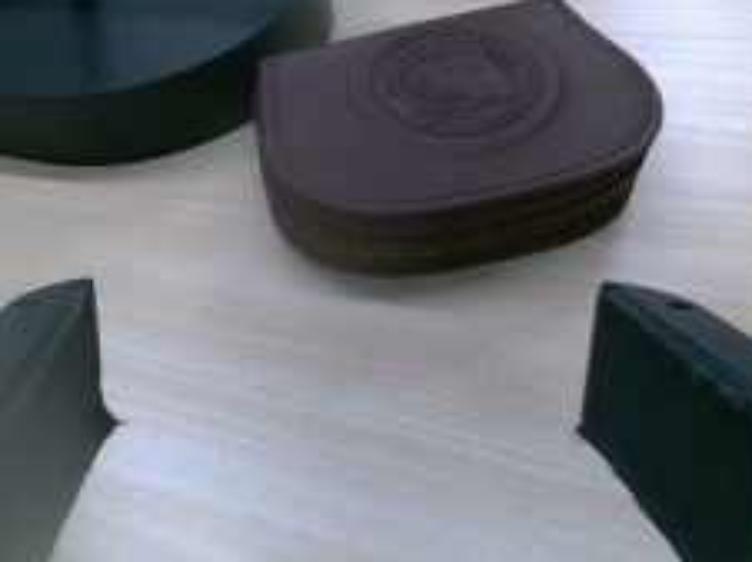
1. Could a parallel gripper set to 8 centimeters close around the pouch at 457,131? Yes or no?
no
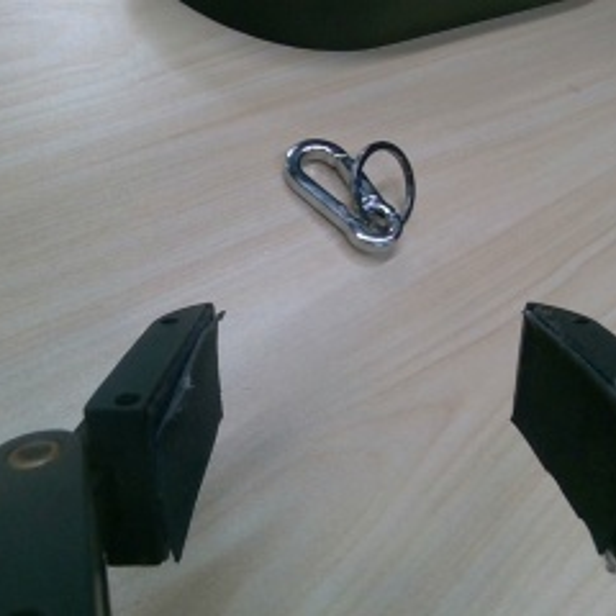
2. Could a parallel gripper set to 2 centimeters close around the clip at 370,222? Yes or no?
no
